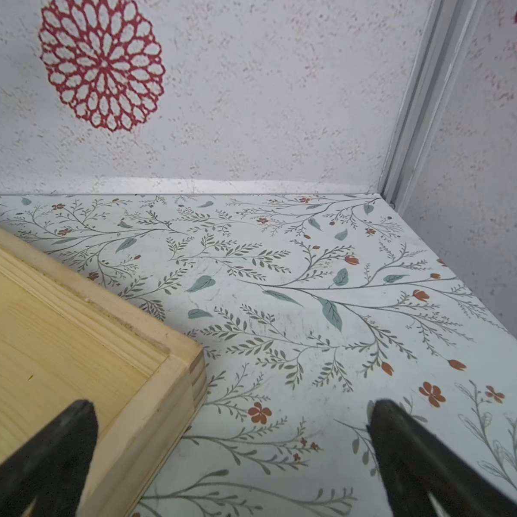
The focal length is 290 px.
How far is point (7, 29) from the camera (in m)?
0.39
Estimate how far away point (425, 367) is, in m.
0.23
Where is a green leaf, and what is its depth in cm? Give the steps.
Location: (278, 295)
Edge pixels: (263, 290), (297, 302)
Size in pixels = √((297 − 263)² + (302 − 290)²) = 36 px
Actual size ≈ 3.4 cm
Depth = focal length × actual size ÷ size in pixels = 290 × 3.4 ÷ 36 = 27.4 cm
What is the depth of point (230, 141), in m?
0.48
